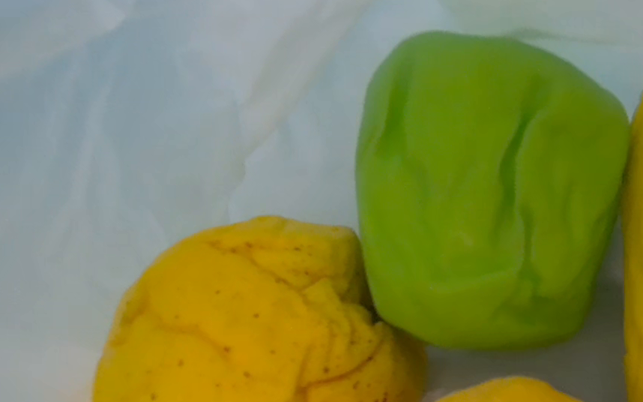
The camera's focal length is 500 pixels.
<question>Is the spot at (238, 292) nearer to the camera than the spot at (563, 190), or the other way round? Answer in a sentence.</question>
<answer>From the camera's viewpoint, the closer of the spot at (563, 190) and the spot at (238, 292) is the spot at (563, 190).</answer>
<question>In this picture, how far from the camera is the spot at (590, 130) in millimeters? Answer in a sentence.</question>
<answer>The distance between the lens and the spot at (590, 130) is 106 mm.</answer>
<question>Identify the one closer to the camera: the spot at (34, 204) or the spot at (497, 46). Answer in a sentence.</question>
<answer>Of the spot at (34, 204) and the spot at (497, 46), the one in front from the camera's view is the spot at (497, 46).</answer>
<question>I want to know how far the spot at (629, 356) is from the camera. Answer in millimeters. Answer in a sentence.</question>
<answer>The camera is separated from the spot at (629, 356) by 90 mm.</answer>
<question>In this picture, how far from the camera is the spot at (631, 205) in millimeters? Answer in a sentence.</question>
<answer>The spot at (631, 205) appears at a camera distance of 102 mm.</answer>
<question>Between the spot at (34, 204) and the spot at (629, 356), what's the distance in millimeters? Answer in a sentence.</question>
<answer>The 3D distance between the spot at (34, 204) and the spot at (629, 356) comes to 301 mm.</answer>
